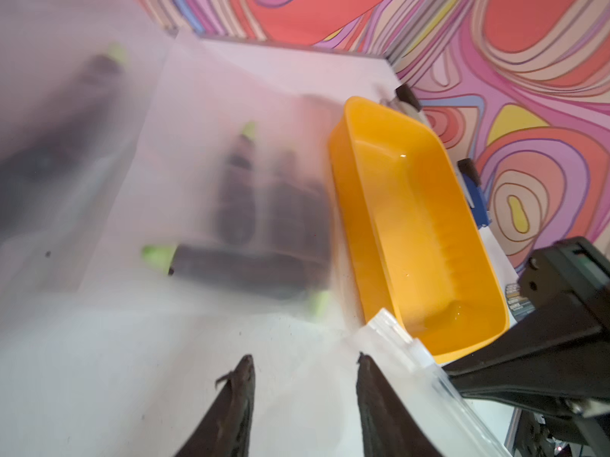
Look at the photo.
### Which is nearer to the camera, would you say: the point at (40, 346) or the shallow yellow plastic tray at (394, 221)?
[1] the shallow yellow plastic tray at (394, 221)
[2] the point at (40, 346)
2

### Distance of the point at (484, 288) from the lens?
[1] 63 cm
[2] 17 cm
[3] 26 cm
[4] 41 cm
4

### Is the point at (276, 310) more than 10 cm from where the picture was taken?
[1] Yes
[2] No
1

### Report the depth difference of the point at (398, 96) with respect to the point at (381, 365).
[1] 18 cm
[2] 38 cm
2

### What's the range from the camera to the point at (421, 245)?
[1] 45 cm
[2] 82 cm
1

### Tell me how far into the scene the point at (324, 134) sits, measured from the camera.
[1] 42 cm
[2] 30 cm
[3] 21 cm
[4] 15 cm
1

